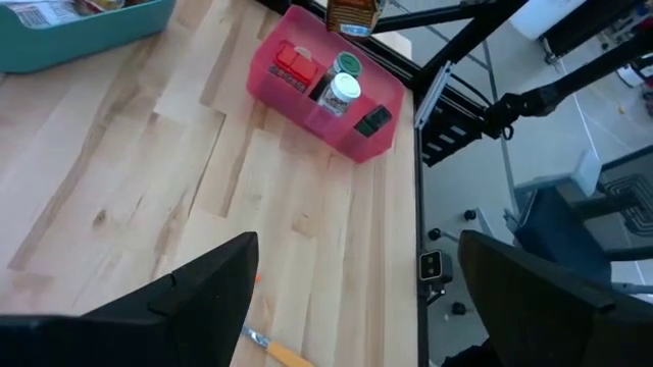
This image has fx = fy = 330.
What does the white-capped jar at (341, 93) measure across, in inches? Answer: 1.5in
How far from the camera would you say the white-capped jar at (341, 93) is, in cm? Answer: 47.3cm
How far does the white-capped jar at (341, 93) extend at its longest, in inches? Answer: 2.4in
